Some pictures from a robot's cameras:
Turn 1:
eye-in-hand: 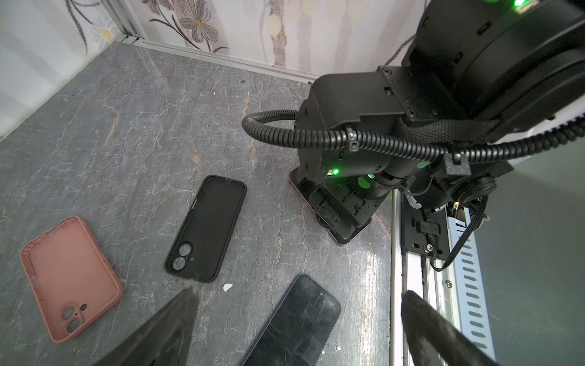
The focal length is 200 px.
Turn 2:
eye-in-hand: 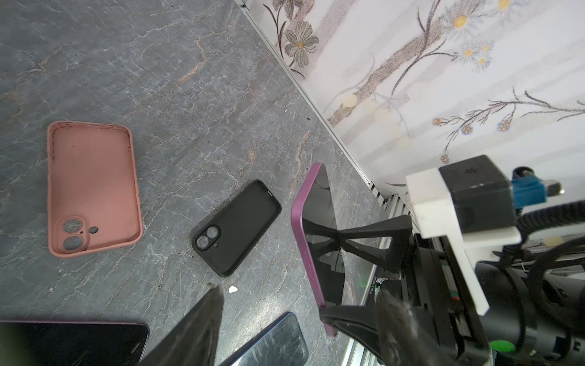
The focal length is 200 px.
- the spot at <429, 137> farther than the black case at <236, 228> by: 21.1 cm
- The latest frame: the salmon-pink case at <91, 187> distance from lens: 24.0 cm
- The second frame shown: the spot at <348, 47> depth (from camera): 52.4 cm
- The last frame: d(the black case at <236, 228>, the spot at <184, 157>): 13.1 cm
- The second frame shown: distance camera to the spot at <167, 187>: 29.0 cm
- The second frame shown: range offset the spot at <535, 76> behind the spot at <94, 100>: 12.0 cm
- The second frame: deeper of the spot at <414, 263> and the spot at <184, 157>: the spot at <184, 157>
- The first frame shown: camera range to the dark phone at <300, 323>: 26.4 cm
